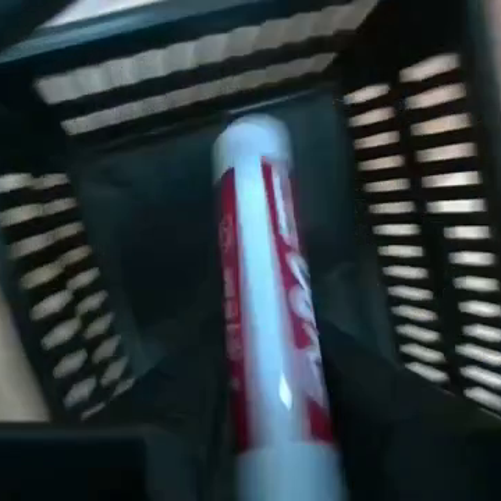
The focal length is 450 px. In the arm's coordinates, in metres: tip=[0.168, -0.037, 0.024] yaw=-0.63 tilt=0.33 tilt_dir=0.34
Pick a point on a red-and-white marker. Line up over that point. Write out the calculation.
Red-and-white marker: at (297, 412)
Where the gripper would land: (232, 303)
Gap right in the picture ~ -0.007 m (measured in the arm's xy plane; from this camera angle, the point appears right of the landing spot)
Gap up in the picture ~ 0.000 m
Picture right, in the arm's axes = (cos(yaw), sin(yaw)) = (cos(-0.63), sin(-0.63)) = (0.808, -0.589)
Picture up, in the arm's axes = (-sin(yaw), cos(yaw)) = (0.589, 0.808)
Move = gap right * picture right + gap up * picture up = -0.007 * (0.808, -0.589) + 0.000 * (0.589, 0.808) = (-0.006, 0.004) m
Target = tip + move = (0.168, -0.037) + (-0.006, 0.004) = (0.162, -0.033) m
Length of the move = sqrt((-0.006)**2 + 0.004**2) = 0.007 m
Lined up before the move (within 0.02 m)? 0.007 < 0.02, so yes
